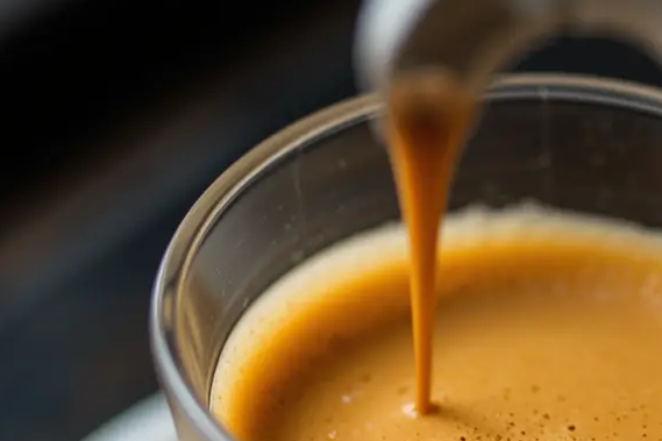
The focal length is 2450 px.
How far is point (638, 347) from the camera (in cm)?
24.2
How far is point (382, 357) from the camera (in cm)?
24.1
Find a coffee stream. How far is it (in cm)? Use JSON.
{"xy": [426, 198], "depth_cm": 21.4}
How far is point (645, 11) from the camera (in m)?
0.19
